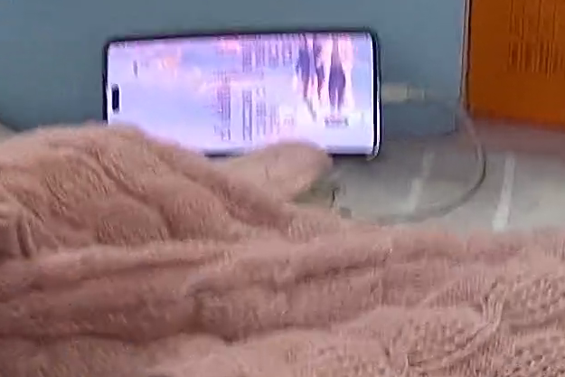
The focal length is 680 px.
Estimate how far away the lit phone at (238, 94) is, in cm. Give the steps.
Real span ≈ 16.3 cm
Edge pixels: (103, 94), (381, 94)
Span in pixels = 381 - 103 = 278 px
Distance = focal length · real span / span in pixels = 680 · 16.3 / 278 = 39.9 cm
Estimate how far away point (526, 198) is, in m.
0.327
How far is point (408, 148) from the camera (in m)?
0.389
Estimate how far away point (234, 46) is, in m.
0.377
